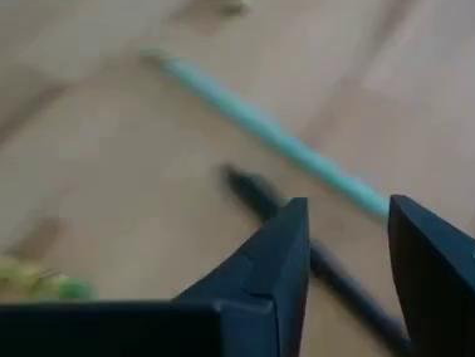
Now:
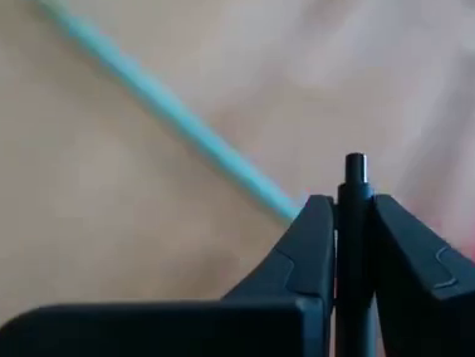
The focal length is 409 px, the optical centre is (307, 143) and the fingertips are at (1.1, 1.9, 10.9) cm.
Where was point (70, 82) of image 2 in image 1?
[179, 113]
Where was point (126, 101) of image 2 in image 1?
[223, 122]
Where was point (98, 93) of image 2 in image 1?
[201, 119]
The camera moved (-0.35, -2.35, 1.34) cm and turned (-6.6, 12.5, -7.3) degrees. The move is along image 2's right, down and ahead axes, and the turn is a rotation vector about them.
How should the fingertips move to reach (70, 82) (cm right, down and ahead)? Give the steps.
Same point in image 1: (179, 113)
Lens distortion: small
Without the rotation = (179, 113) rotated by (6.6, -12.5, 7.3) degrees = (77, 35)
Parallax in y = 35 - 82 = -47 px
Pixels from centre = 35 - 143 = -108 px
Depth = (focal length * move down - pixels from centre * move ahead) / parallax = (409 * (-2.35) - (-108) * 1.34) / (-47) = (-961.15 - (-144.72)) / (-47) = -816.43 / (-47) = 17.4 cm
Right of the camera = (x - centre x) * depth / focal length = (70 - 307) * 17.4 / 409 = -10.1 cm
Down from the camera = (y - centre y) * depth / focal length = (82 - 143) * 17.4 / 409 = -2.6 cm
Offset = (right, down, depth) - fingertips = (-10.1, -2.6, 17.4) - (1.1, 1.9, 10.9) = (-11.2, -4.5, 6.5) cm
Between the fingers? no
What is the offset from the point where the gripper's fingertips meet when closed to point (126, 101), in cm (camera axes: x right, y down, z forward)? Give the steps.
Same point in image 1: (223, 122)
Lens distortion: small
Without the rotation = (223, 122) rotated by (6.6, -12.5, 7.3) degrees = (129, 53)
Parallax in y = 53 - 101 = -48 px
Pixels from centre = 53 - 143 = -90 px
Depth = (focal length * move down - pixels from centre * move ahead) / parallax = (409 * (-2.35) - (-90) * 1.34) / (-48) = (-961.15 - (-120.6)) / (-48) = -840.55 / (-48) = 17.5 cm
Right of the camera = (x - centre x) * depth / focal length = (126 - 307) * 17.5 / 409 = -7.7 cm
Down from the camera = (y - centre y) * depth / focal length = (101 - 143) * 17.5 / 409 = -1.8 cm
Offset = (right, down, depth) - fingertips = (-7.7, -1.8, 17.5) - (1.1, 1.9, 10.9) = (-8.8, -3.7, 6.6) cm
Between the fingers? no
